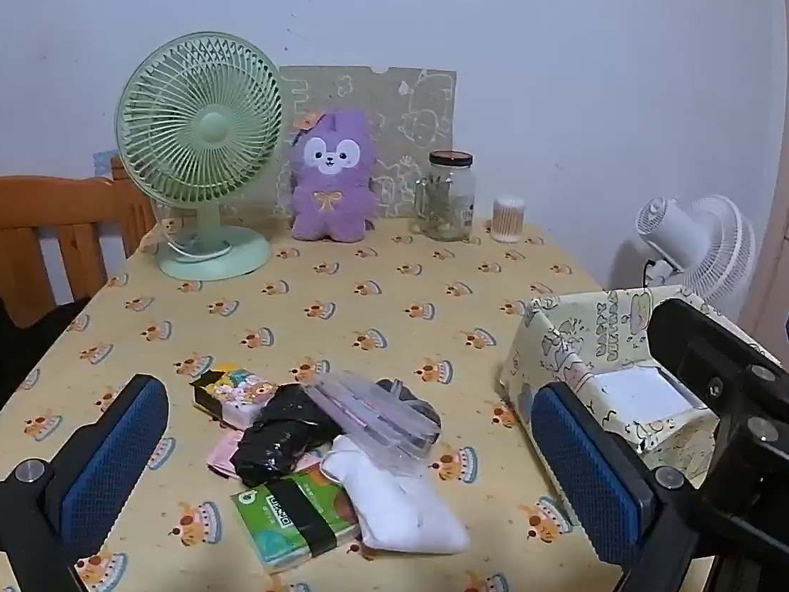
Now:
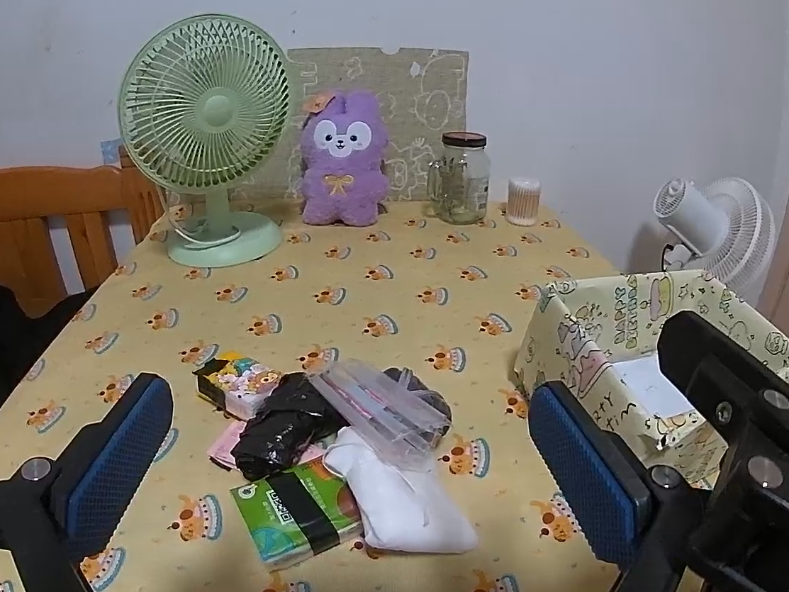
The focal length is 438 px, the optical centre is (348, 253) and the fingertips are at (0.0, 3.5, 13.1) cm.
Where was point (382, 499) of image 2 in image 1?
[378, 503]
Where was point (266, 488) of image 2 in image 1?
[265, 494]
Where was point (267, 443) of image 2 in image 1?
[266, 450]
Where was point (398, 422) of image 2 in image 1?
[391, 429]
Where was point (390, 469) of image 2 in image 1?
[385, 475]
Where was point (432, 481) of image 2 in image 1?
[425, 485]
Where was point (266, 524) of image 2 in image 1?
[267, 528]
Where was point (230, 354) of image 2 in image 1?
[225, 365]
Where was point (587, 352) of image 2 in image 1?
[570, 364]
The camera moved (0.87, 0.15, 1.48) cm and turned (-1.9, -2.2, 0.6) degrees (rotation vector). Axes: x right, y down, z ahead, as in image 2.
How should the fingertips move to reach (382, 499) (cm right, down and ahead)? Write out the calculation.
In image 1: (378, 503)
Lens distortion: significant, but it mostly cancels in the depth
Without the rotation = (378, 503) rotated by (1.9, 2.2, -0.6) degrees = (397, 485)
Shift in x = 397 - 382 = 15 px
Pixels from centre = 397 - 348 = 49 px
Depth = (focal length * move right - pixels from centre * move ahead) / shift = (438 * 0.87 - 49 * 1.48) / 15 = (381.06 - 72.52) / 15 = 308.54 / 15 = 20.6 cm
Right of the camera ≈ 1.8 cm
Down from the camera ≈ 13.1 cm
From the fingertips = (right, down, depth) - fingertips = (1.8, 13.1, 20.6) - (0.0, 3.5, 13.1) = (1.8, 9.6, 7.5) cm
Would the fingertips close on that exact spot? no
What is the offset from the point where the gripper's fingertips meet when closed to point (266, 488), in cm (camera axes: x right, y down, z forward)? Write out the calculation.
In image 1: (265, 494)
Lens distortion: significant, but it mostly cancels in the depth
Without the rotation = (265, 494) rotated by (1.9, 2.2, -0.6) degrees = (286, 475)
Shift in x = 286 - 266 = 20 px
Pixels from centre = 286 - 348 = -62 px
Depth = (focal length * move right - pixels from centre * move ahead) / shift = (438 * 0.87 - (-62) * 1.48) / 20 = (381.06 - (-91.76)) / 20 = 472.82 / 20 = 23.6 cm
Right of the camera ≈ -5.0 cm
Down from the camera ≈ 14.3 cm
From the fingertips = (right, down, depth) - fingertips = (-5.0, 14.3, 23.6) - (0.0, 3.5, 13.1) = (-5.0, 10.8, 10.5) cm
Would the fingertips close on that exact spot? no
